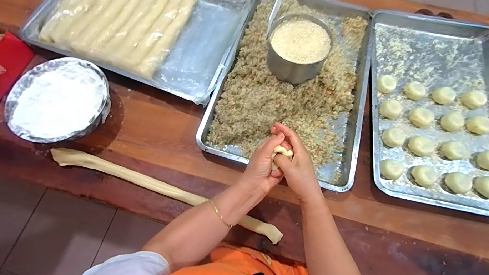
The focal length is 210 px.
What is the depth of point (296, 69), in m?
0.461
